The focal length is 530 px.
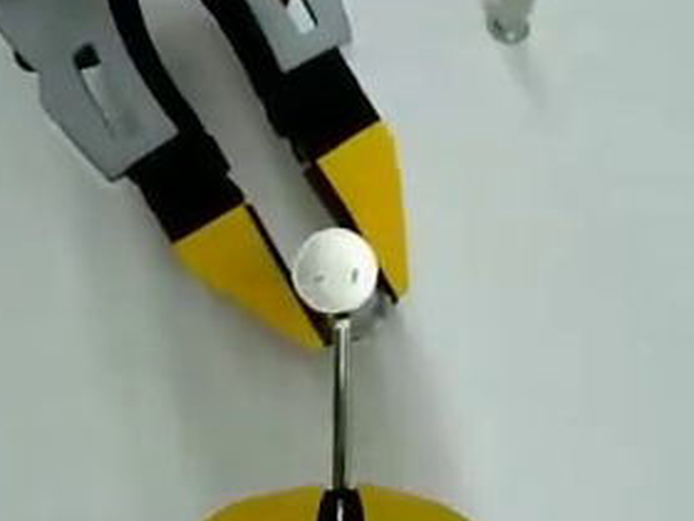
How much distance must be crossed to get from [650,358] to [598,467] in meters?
0.045

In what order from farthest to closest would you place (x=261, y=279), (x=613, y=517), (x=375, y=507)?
(x=613, y=517) > (x=261, y=279) > (x=375, y=507)

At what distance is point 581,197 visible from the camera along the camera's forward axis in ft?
0.608

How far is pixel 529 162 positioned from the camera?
18.9 centimetres

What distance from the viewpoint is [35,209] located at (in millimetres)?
193

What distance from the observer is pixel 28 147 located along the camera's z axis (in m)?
0.200

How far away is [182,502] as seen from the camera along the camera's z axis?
6.52 inches

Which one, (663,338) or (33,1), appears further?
(663,338)

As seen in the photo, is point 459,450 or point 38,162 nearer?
point 459,450

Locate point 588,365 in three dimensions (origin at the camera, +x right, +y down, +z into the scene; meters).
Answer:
(0.086, 0.037, 0.171)

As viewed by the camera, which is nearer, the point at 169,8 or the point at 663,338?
the point at 663,338

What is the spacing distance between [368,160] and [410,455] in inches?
3.89

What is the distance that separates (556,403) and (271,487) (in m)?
0.102

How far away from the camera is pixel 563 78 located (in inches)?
7.76

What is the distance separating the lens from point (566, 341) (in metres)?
0.174

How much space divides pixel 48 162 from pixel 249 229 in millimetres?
131

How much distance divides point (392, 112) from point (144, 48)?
0.101 meters

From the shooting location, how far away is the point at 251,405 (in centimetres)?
17.3

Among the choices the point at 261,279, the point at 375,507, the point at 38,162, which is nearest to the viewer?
the point at 375,507

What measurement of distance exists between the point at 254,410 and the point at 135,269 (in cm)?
6.9

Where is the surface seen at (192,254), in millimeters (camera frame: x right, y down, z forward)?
(-38, -2, 125)

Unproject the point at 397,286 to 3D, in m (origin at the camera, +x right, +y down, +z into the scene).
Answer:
(0.014, 0.007, 0.143)

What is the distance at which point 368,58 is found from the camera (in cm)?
20.1
